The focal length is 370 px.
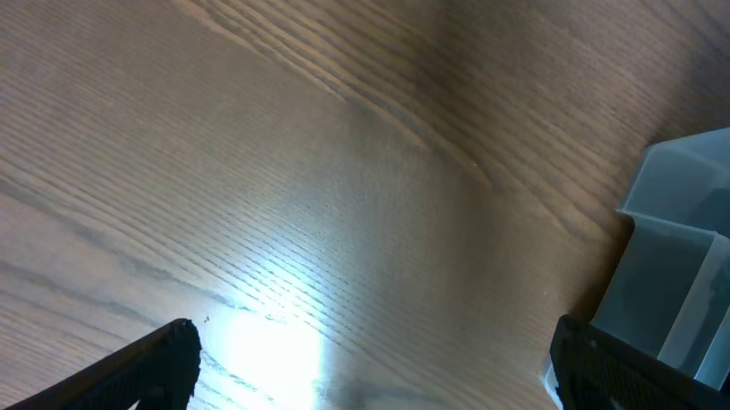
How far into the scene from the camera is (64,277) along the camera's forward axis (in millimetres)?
298

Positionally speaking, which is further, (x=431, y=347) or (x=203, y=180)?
(x=431, y=347)

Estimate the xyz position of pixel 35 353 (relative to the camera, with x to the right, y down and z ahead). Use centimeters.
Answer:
(-27.3, 12.2, 30.2)

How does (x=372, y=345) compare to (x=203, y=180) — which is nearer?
(x=203, y=180)

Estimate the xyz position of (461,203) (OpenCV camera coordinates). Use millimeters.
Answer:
(79, -2, 310)

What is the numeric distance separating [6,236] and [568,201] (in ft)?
1.51

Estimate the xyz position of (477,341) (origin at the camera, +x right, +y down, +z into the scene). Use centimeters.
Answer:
(9.6, 11.8, 32.3)

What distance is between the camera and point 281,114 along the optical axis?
0.969ft

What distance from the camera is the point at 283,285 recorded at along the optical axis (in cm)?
30.8

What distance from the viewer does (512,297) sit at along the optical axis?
1.052 feet

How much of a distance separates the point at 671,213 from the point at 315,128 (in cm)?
30.9

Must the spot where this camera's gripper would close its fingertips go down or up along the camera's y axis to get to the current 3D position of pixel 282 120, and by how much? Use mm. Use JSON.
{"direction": "up", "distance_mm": 102}

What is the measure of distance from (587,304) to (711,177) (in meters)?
0.15

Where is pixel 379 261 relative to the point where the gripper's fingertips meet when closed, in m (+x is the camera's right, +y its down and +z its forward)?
(0.011, 0.013, 0.216)

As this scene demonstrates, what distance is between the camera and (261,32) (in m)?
0.29

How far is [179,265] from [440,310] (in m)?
0.22

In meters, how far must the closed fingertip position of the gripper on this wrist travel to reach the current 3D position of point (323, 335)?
0.23

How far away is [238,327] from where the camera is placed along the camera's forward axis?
30.9 centimetres

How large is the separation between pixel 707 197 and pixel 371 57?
309 mm

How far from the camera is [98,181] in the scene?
11.50 inches

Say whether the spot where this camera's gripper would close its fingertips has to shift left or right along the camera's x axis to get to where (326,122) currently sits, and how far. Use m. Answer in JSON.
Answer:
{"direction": "left", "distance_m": 0.032}

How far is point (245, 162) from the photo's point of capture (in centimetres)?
29.7

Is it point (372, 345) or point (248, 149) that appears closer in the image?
point (248, 149)

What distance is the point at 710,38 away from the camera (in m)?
0.31

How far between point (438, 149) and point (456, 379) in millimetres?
202
